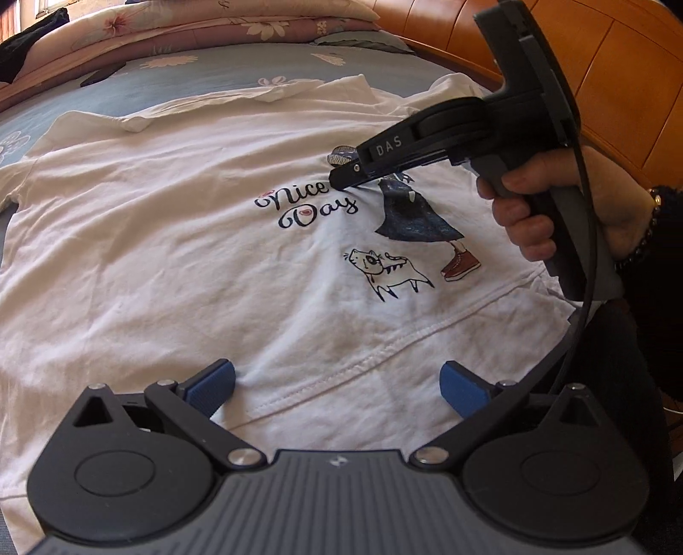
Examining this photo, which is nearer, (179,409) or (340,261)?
(179,409)

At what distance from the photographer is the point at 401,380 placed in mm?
158

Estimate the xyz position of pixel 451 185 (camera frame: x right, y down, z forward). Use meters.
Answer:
(0.117, -0.105, 0.300)

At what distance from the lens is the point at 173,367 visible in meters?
0.140

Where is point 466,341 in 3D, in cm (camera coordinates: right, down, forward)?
(7.8, 3.3, 18.0)

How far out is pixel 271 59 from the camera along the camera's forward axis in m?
0.572

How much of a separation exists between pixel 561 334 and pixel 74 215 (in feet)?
1.282

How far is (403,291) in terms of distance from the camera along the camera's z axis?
0.198 meters

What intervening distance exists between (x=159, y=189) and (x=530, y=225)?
0.849 feet

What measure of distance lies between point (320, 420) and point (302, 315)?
59mm

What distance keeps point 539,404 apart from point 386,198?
21.1cm

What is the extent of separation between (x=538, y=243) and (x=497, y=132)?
2.86 inches

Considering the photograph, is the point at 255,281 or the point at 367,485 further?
the point at 255,281

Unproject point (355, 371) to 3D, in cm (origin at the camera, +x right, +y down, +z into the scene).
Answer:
(0.9, 4.3, 15.7)

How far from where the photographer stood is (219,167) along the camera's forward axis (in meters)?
0.247

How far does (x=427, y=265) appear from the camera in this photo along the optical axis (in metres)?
0.216

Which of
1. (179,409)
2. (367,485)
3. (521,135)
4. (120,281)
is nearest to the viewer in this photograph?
(367,485)

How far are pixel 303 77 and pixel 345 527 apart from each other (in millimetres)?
611

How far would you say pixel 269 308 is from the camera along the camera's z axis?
17.3 cm

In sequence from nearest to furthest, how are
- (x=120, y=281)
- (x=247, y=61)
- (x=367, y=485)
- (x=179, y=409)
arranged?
(x=367, y=485) < (x=179, y=409) < (x=120, y=281) < (x=247, y=61)

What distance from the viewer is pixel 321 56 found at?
25.32 inches

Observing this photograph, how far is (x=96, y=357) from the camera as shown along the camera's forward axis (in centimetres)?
13.0

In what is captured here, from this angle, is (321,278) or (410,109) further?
(410,109)
